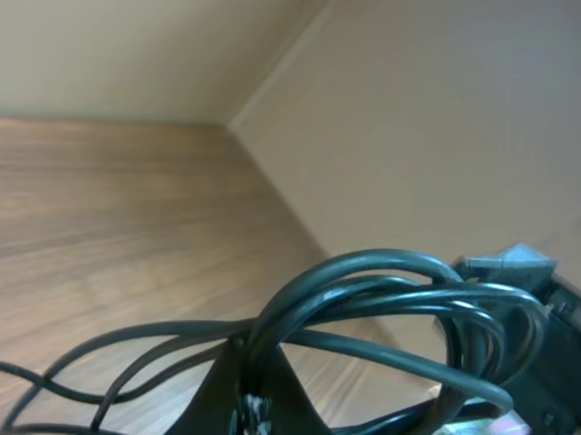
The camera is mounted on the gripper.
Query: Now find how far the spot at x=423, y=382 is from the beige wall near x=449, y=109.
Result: 57.6cm.
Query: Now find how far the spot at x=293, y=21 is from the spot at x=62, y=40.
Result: 48.6cm.
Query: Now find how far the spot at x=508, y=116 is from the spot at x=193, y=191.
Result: 59.6cm.
